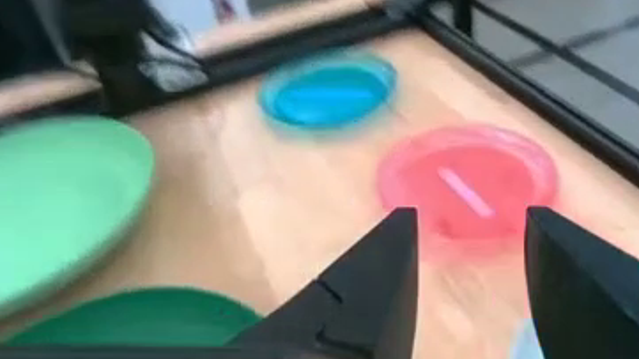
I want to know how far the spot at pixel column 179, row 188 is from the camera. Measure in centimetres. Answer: 56.0 cm.
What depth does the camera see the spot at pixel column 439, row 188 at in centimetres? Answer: 48.8 cm.
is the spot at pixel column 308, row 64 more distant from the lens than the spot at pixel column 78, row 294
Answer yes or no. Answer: Yes.
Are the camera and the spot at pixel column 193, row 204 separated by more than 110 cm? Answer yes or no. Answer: No.
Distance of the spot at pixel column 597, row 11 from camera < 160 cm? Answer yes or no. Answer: No.
